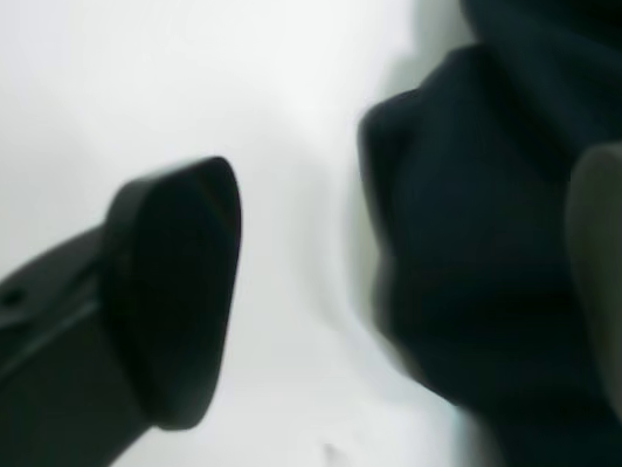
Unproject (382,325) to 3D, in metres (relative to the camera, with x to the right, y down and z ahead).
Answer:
(0.026, 0.033, 0.224)

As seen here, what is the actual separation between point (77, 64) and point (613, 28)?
201mm

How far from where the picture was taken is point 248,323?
230mm

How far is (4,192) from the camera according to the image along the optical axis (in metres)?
0.255

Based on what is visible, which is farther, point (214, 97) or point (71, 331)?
point (214, 97)

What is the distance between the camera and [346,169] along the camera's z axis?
24.3 cm

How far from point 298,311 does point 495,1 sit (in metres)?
0.126

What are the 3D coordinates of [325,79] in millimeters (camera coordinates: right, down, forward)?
(7, -61, 255)

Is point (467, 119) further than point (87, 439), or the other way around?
point (467, 119)

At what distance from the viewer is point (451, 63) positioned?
227 millimetres

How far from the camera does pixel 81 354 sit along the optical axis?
80 mm

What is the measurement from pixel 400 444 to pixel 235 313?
0.239ft

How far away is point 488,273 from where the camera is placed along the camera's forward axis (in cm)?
19.5

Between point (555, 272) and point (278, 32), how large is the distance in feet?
0.490

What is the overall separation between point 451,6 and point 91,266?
21.5 cm

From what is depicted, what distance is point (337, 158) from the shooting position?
24.4 centimetres

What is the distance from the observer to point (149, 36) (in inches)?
10.58

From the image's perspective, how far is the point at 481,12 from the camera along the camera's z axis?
0.208 m

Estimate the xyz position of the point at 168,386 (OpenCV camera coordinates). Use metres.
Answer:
(-0.018, 0.021, 0.091)

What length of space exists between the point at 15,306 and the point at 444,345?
0.150 meters

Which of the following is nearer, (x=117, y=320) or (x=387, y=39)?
(x=117, y=320)
